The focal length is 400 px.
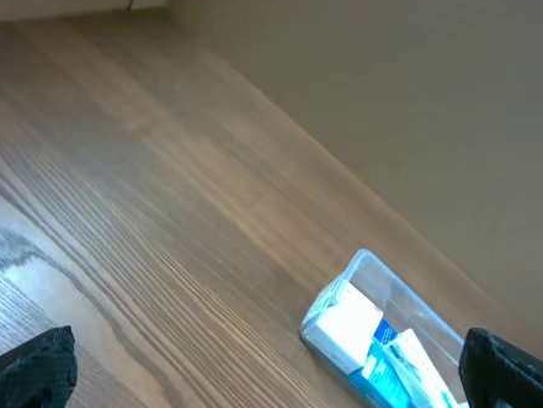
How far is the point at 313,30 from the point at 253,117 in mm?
205

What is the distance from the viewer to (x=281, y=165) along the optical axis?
0.76 meters

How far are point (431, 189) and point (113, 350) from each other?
679 millimetres

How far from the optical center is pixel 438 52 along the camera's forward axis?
0.71 metres

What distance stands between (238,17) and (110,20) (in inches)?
9.92

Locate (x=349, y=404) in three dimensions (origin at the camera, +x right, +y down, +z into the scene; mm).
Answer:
(99, 258, 509)

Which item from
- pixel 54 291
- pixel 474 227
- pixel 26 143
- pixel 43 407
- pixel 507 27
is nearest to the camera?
pixel 43 407

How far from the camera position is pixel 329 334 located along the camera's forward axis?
51.2 cm

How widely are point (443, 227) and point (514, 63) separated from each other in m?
0.35

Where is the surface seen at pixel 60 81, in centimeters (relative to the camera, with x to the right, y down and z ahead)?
(-31.4, -18.2, 59.2)

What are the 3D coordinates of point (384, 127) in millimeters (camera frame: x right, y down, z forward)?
(230, -155, 813)

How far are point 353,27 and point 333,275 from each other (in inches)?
18.04

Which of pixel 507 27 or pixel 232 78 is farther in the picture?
pixel 232 78

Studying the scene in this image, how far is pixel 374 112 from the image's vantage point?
0.81m

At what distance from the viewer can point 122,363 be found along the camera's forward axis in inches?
15.68

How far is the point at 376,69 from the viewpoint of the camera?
766 mm

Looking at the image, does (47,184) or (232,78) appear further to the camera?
(232,78)

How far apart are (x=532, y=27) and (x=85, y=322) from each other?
763 mm

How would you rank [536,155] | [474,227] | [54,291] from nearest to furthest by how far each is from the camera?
[54,291]
[536,155]
[474,227]

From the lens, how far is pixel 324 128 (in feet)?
2.85

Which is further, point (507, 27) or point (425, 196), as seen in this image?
point (425, 196)

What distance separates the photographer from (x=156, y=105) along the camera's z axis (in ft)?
2.23

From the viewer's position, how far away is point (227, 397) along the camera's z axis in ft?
1.42
